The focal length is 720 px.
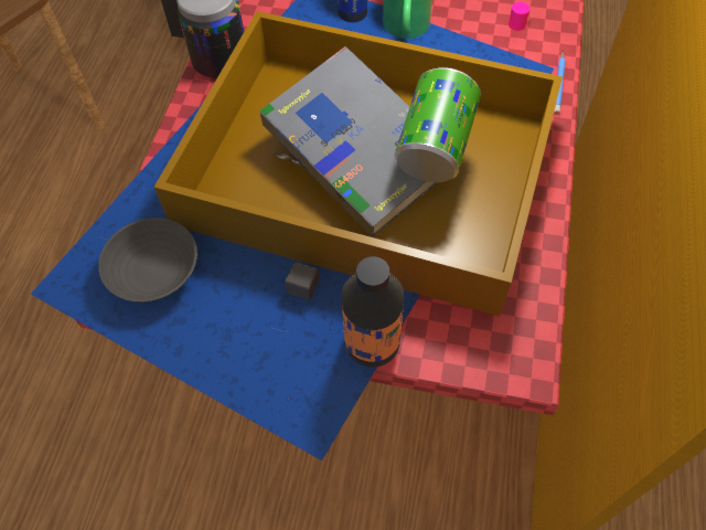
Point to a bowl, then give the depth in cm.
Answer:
(148, 260), 83.5 cm

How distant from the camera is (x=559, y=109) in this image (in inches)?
36.94

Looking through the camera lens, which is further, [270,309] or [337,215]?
[337,215]

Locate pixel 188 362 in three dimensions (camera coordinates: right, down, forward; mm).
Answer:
(-176, 104, 772)

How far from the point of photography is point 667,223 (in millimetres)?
912

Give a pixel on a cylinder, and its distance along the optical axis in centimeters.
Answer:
(519, 16), 100.4 centimeters

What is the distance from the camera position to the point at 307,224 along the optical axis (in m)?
0.77

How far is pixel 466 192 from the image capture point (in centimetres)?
87.7

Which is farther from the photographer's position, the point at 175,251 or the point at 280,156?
the point at 280,156

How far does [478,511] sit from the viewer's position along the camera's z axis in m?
1.52

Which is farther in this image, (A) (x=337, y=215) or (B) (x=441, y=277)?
(A) (x=337, y=215)

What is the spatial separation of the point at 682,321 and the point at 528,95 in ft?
1.07

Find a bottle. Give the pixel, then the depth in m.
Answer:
(372, 314), 0.671 m

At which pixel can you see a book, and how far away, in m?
(348, 138), 0.854 m

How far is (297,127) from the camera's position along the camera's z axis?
33.81 inches

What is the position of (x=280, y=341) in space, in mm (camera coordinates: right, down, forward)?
(-78, 83, 783)

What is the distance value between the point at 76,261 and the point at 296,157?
28.4 centimetres

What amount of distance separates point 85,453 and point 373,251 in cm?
112.1

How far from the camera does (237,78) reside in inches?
36.24

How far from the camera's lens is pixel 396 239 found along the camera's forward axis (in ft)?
2.77

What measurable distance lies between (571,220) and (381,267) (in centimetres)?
108.4
